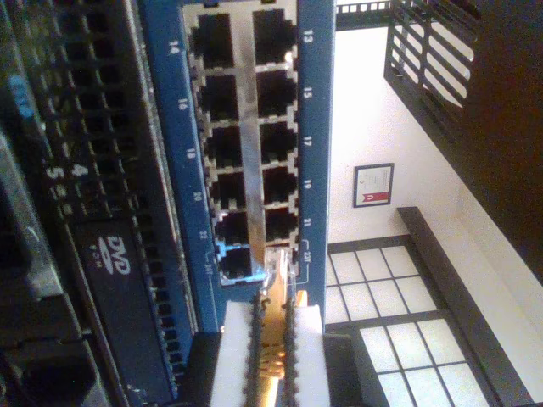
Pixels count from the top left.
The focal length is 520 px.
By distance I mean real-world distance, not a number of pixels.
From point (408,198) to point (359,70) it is 1.41 m.
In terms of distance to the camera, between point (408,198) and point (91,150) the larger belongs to point (408,198).
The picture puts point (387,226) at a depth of 4.96 m.
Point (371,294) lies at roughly 4.24 m from the camera.
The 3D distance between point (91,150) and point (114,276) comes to 0.04 m.
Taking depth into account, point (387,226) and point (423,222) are 0.34 m apart.
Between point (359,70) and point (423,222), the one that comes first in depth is point (359,70).
